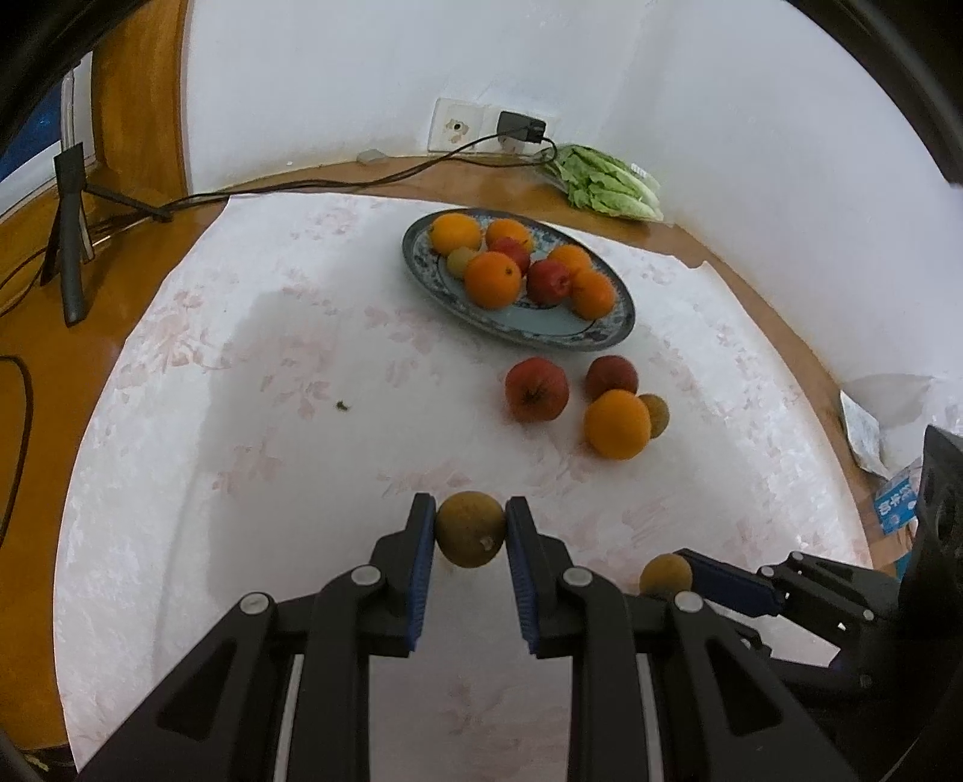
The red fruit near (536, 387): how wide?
~3.0 centimetres.
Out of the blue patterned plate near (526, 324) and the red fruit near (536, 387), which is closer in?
The red fruit.
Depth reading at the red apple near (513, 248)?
~22.9 centimetres.
